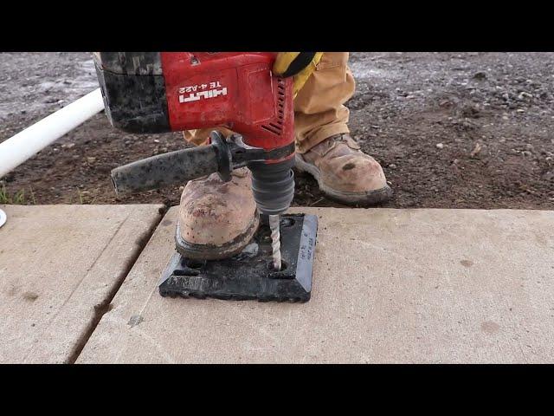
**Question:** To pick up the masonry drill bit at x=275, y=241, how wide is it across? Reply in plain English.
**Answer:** The width across the masonry drill bit at x=275, y=241 works out to 1.1 cm.

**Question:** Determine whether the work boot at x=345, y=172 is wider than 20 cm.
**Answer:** no

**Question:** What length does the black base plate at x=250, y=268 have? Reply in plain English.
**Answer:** The physical length of the black base plate at x=250, y=268 comes to roughly 21.3 cm.

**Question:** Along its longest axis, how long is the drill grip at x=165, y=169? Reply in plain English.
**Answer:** Along its longest axis, the drill grip at x=165, y=169 measures 12.6 cm.

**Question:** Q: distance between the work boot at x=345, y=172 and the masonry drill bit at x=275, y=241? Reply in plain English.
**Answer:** Measured point to point, the work boot at x=345, y=172 and the masonry drill bit at x=275, y=241 are 27.7 cm apart.

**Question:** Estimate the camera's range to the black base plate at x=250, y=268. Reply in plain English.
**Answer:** Relative to the camera, the black base plate at x=250, y=268 sits at a depth of 111.6 cm.

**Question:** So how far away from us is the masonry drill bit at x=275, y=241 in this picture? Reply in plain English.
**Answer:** The distance between the lens and the masonry drill bit at x=275, y=241 is 107.9 cm.

